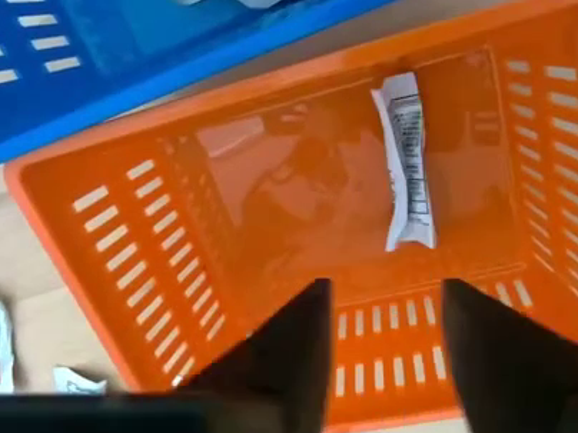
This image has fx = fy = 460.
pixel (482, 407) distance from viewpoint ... 8.0 cm
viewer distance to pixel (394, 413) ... 14.3 cm
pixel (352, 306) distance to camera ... 18.6 cm
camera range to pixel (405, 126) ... 14.3 cm
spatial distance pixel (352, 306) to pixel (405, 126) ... 7.9 cm
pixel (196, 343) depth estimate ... 18.0 cm
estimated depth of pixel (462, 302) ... 8.9 cm
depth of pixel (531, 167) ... 13.8 cm
